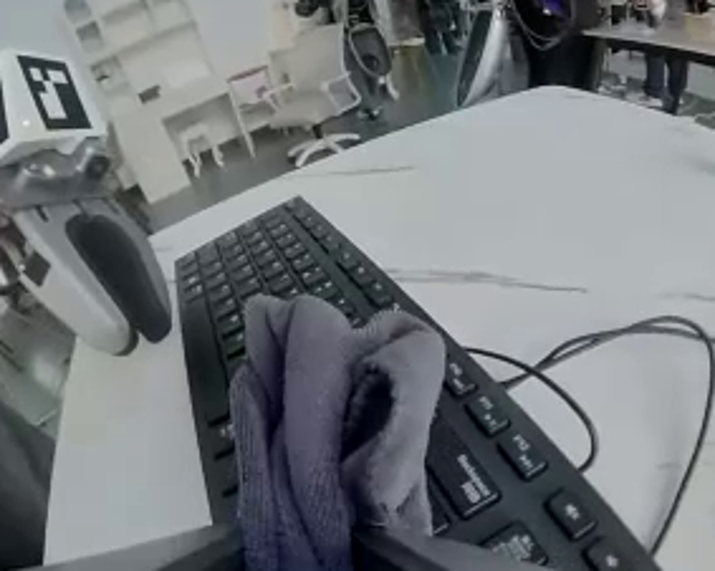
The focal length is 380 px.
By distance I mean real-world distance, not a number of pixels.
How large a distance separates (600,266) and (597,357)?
0.241 feet

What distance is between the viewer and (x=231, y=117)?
10.050ft

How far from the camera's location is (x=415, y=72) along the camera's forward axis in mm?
3942

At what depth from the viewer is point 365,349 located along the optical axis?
4.40 inches

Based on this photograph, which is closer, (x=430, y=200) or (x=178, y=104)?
(x=430, y=200)

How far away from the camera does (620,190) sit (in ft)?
0.911

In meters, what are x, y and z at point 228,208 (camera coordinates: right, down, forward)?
(-0.141, -0.088, 0.404)

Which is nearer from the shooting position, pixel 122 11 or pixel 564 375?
pixel 564 375

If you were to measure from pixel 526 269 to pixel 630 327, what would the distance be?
7.2 centimetres

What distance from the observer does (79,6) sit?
7.188 ft

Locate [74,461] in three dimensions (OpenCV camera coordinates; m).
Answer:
(-0.168, 0.102, 0.174)

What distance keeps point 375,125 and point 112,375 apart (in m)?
3.108

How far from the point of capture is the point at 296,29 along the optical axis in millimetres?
3064

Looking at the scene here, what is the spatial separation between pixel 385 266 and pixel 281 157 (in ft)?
9.329

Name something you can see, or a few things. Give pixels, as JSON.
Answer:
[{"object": "looping black cable", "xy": [708, 347]}]

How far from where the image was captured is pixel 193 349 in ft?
0.695

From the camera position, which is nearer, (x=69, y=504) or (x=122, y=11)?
(x=69, y=504)

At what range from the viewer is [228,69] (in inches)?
115.69
